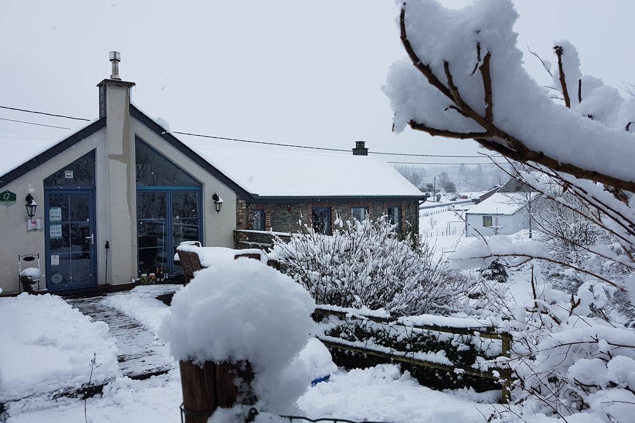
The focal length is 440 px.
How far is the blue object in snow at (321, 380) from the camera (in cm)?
459.0
